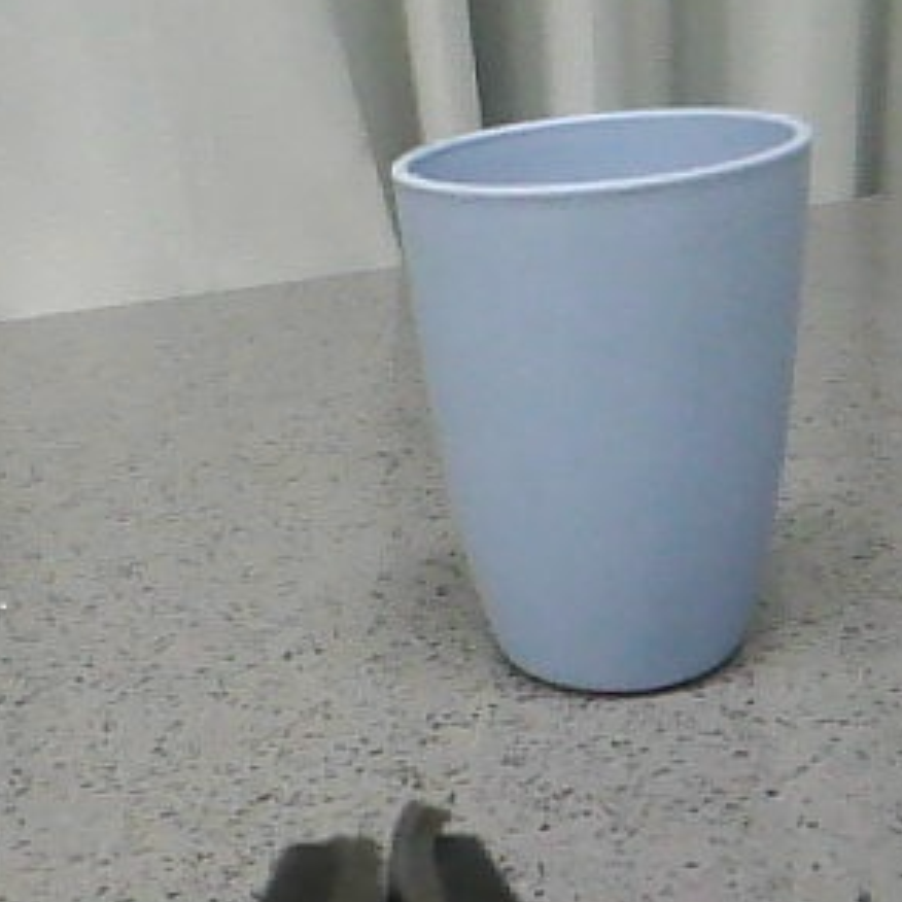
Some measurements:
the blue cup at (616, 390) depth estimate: 27.2 centimeters.
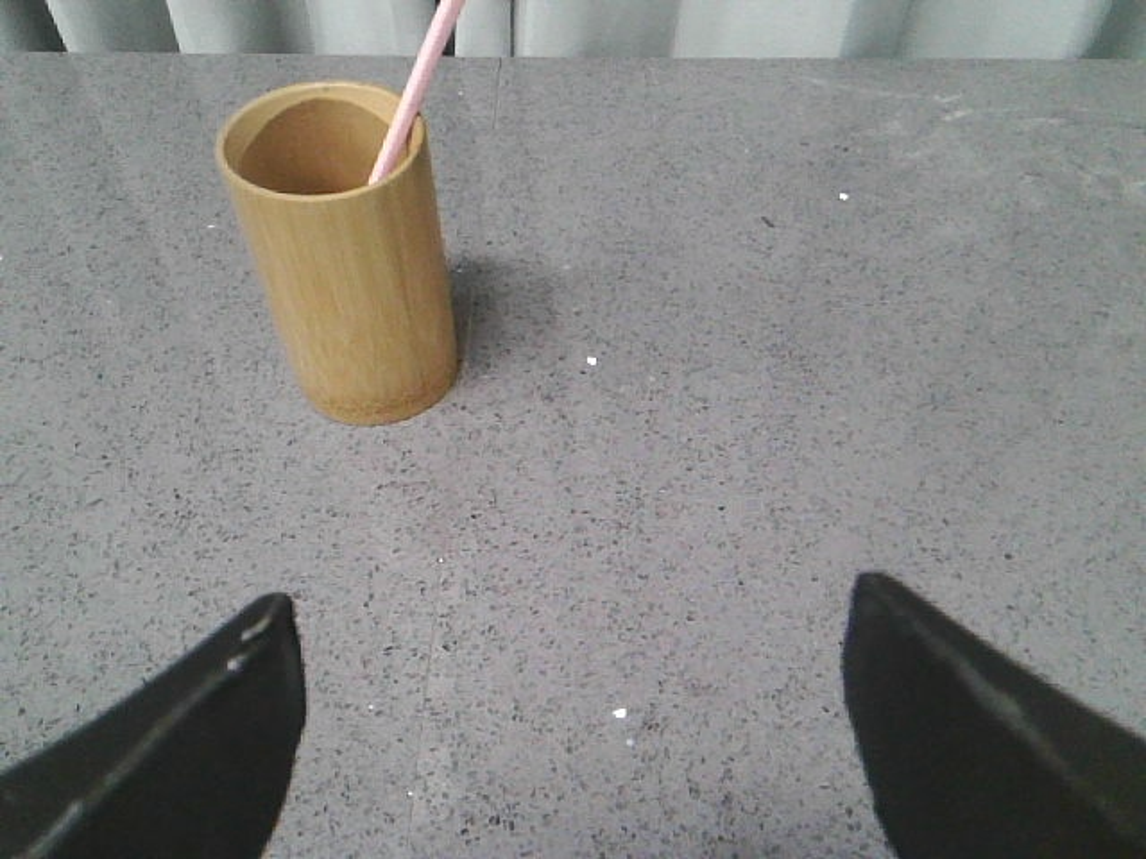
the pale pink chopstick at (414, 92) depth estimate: 33.6 centimeters.
